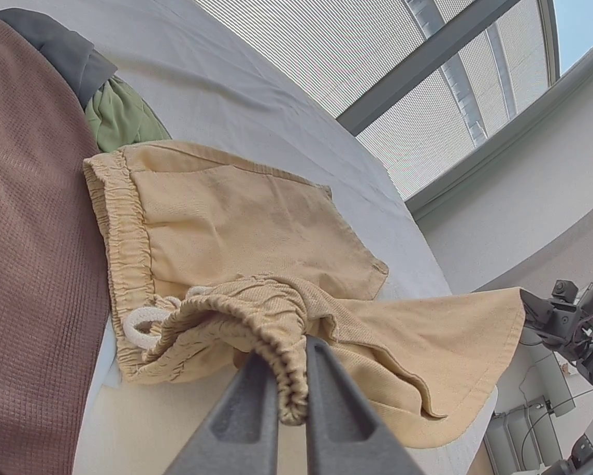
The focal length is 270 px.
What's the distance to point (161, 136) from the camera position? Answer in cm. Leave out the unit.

23.9

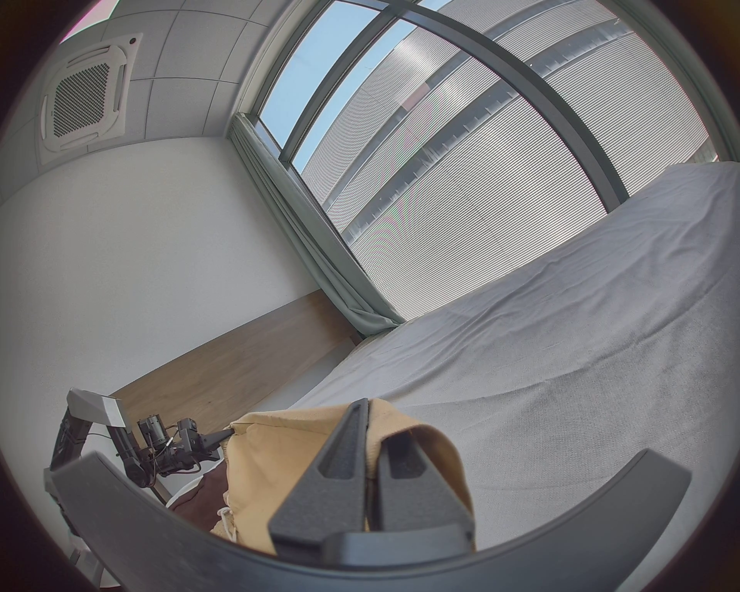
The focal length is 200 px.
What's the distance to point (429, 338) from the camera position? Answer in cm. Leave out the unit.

67.8

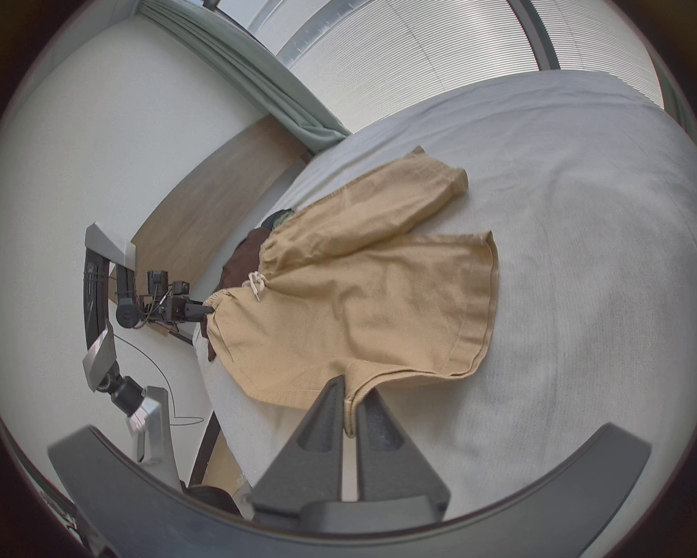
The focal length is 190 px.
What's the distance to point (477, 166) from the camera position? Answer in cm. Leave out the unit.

21.8

